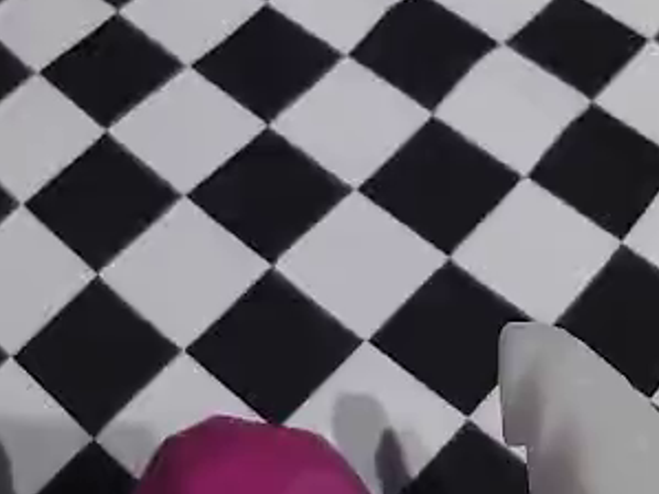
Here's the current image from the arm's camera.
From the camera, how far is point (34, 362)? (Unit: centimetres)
About 18.8 centimetres
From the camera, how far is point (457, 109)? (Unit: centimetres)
About 21.0 centimetres
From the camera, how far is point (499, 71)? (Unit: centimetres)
About 21.4 centimetres
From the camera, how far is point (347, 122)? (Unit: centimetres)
About 20.9 centimetres
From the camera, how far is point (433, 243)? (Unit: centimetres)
About 19.6 centimetres
